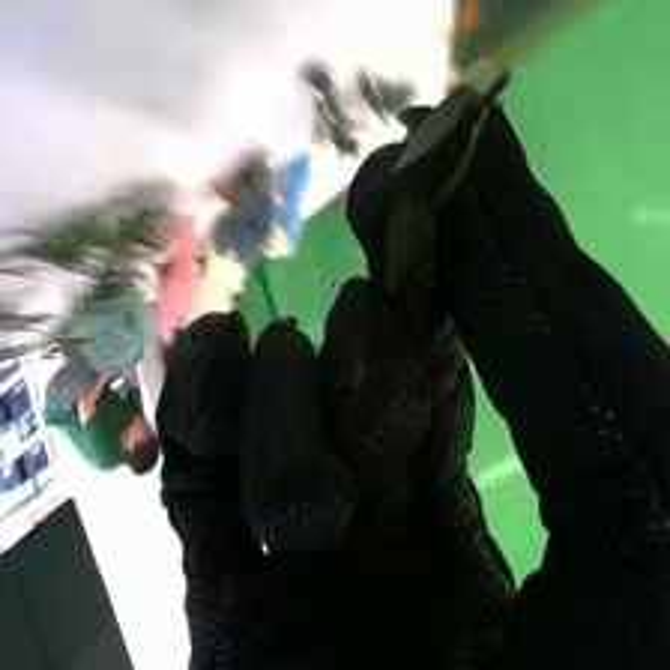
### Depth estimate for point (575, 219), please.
46.7 centimeters.

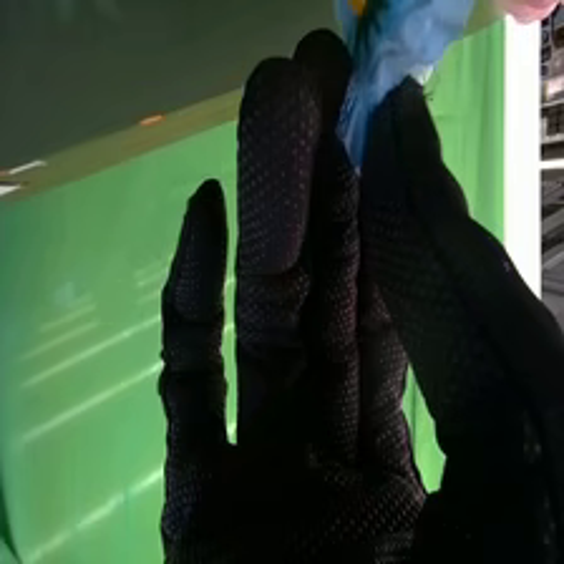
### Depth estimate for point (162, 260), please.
42.4 centimeters.

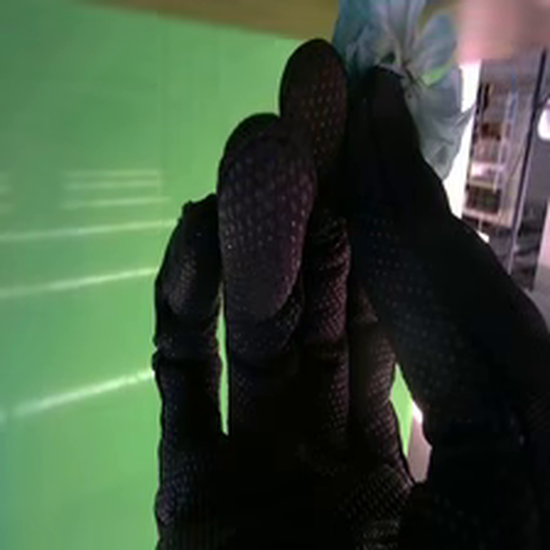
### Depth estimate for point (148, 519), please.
44.8 centimeters.

